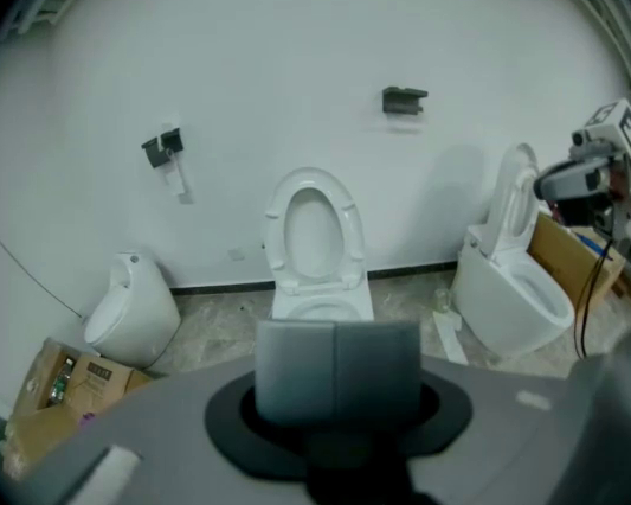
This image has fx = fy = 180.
Quick one: depth of the toilet seen at (313, 241)? I need it in m. 0.654
What's the distance to the point at (333, 263) from the camera position? I need it in m. 0.643
Compute the depth of the point at (275, 215) in camera coordinates. I need it in m. 0.571
How far away from the viewer does the point at (256, 279) sit? I need it in m. 1.202
Work out how far the point at (259, 312) is from the camera's viewpoint. I need it in m. 1.104
I need to know: is the point at (401, 103) over 0.2 m from the camera? Yes
Tell me if the point at (373, 213) is nearer to the camera than 0.5 m. No
Distance of the point at (480, 174) from the lens? I need it in m. 0.730
